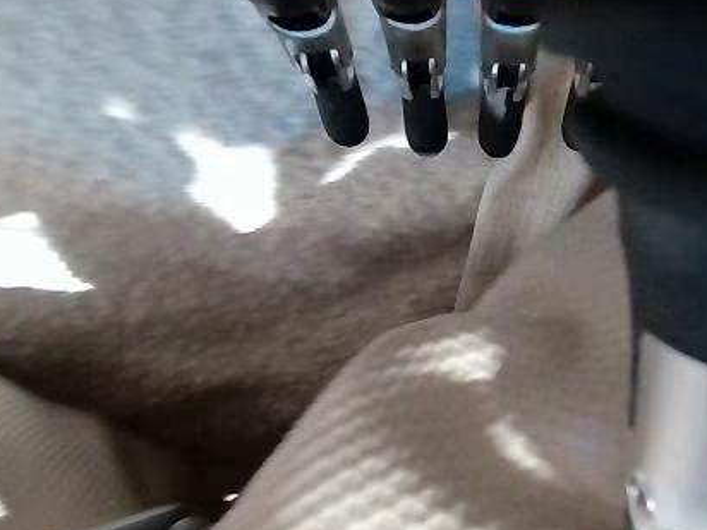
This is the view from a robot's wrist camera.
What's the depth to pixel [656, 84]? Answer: 2.0 in.
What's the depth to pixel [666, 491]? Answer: 2.7 in.
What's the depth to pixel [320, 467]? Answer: 4.0 in.
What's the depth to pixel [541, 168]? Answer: 6.3 in.
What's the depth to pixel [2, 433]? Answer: 7.5 in.
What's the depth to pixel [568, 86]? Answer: 6.0 in.
